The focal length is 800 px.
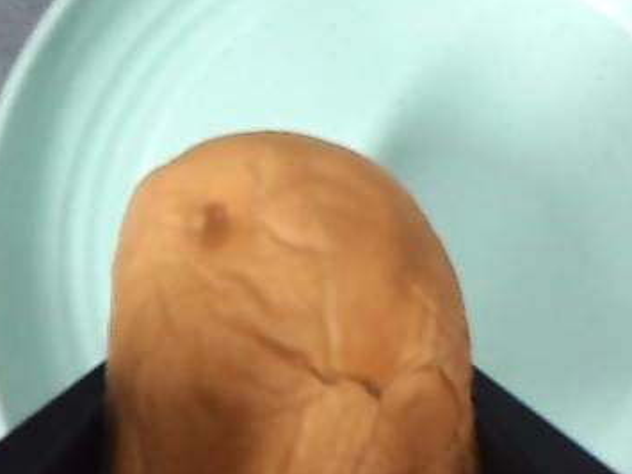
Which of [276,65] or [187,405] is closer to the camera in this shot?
[187,405]

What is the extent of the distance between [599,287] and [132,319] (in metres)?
0.12

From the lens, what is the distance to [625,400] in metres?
0.19

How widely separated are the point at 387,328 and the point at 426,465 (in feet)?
0.05

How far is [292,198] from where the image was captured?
0.11m

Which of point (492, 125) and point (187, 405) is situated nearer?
point (187, 405)

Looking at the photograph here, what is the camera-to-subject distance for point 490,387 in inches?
4.59

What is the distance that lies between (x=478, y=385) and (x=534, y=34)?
0.352 ft

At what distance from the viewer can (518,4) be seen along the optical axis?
0.634 ft

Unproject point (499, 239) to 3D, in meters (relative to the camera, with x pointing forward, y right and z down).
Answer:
(0.192, 0.043, 0.001)

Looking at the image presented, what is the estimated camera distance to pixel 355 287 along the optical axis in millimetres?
102

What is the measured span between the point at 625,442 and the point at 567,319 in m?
0.03

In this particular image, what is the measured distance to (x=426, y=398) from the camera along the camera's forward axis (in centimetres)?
10.0

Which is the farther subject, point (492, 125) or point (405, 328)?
point (492, 125)

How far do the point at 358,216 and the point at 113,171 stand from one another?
10.8cm

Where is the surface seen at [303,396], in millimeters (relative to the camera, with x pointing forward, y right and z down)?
(97, -2, 19)

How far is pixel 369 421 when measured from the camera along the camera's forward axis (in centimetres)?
9.7

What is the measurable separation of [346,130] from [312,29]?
2.7 cm

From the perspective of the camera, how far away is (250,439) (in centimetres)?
9.4

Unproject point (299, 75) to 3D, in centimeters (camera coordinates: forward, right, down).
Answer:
(19.8, -0.4, -4.0)

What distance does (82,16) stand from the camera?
0.19 m
